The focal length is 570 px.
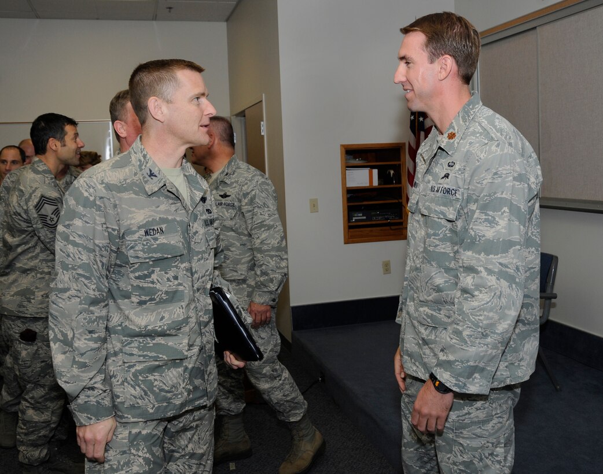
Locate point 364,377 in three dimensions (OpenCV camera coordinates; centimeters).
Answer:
(39, 88, 353)

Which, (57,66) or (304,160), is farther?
(57,66)

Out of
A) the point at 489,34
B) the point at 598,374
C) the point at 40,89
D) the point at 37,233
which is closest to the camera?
the point at 37,233

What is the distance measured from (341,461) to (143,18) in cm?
541

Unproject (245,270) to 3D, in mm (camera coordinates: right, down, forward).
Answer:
(-285, 170, 2902)

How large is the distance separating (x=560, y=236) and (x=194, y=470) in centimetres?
298

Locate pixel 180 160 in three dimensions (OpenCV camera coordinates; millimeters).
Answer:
(-385, -245, 1814)

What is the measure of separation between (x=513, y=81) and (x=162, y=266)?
3.40m

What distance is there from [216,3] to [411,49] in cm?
489

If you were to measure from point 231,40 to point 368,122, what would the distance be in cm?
250

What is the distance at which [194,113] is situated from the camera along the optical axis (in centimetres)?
173

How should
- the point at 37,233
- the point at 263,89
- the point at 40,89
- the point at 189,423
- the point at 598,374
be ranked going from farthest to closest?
1. the point at 40,89
2. the point at 263,89
3. the point at 598,374
4. the point at 37,233
5. the point at 189,423

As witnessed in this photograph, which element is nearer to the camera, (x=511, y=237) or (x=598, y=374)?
(x=511, y=237)

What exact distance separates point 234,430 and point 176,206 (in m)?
1.74

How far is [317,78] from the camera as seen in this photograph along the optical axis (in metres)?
4.71

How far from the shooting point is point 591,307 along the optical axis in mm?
3570

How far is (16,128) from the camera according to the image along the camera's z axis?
6230mm

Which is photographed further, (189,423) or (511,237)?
(189,423)

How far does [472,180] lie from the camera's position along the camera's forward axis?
4.67ft

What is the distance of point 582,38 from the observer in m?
3.45

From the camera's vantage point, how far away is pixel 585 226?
11.7 ft

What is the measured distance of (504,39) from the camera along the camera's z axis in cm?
420

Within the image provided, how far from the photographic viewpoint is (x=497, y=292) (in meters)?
1.36
